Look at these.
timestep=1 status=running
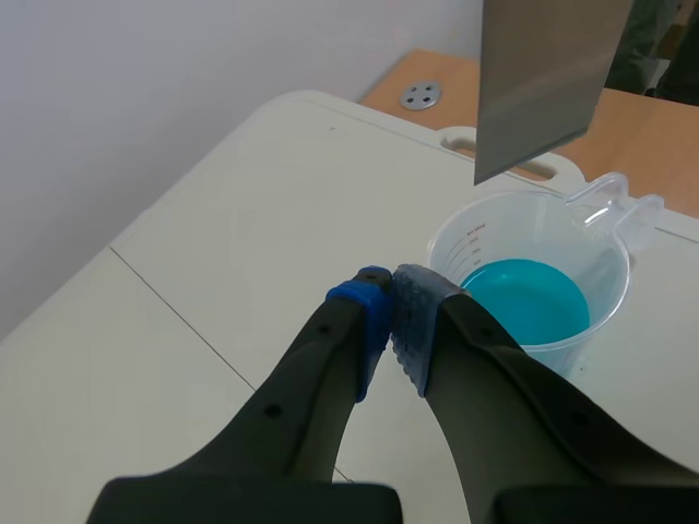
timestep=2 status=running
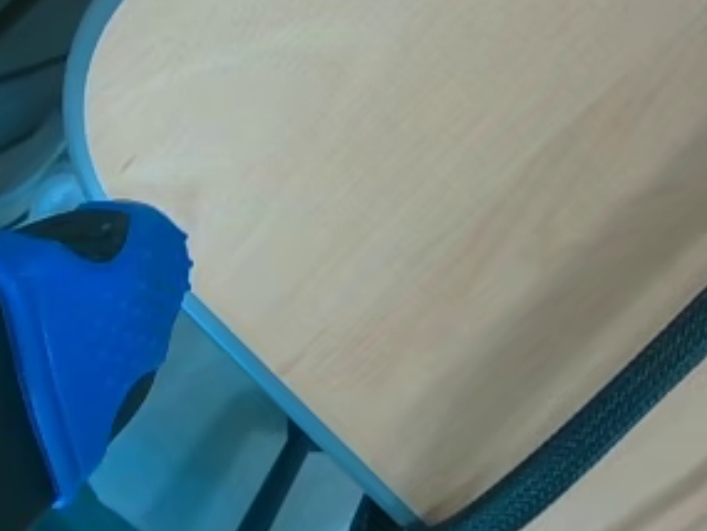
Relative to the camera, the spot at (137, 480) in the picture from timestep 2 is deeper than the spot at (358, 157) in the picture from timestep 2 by 874 mm.
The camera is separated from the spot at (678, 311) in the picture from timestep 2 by 283 mm.
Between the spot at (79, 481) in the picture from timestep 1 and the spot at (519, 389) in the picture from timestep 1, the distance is 344 mm.
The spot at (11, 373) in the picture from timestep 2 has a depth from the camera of 93 mm.
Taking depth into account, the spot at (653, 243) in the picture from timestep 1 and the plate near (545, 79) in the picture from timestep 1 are 211 mm apart.
